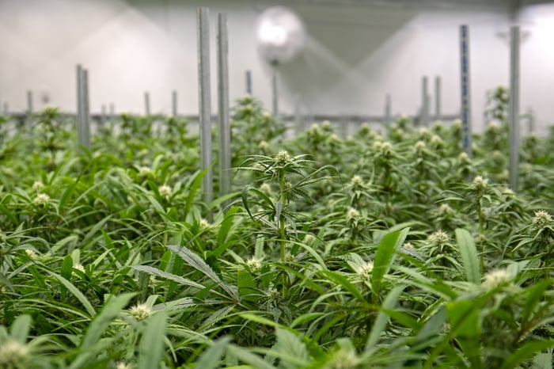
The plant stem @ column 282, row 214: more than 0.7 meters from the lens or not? yes
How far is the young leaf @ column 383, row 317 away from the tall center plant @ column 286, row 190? About 0.48 meters apart.
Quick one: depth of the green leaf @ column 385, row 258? Roughly 1.56 meters.
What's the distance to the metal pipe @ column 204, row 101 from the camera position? It's 2.49 meters away.
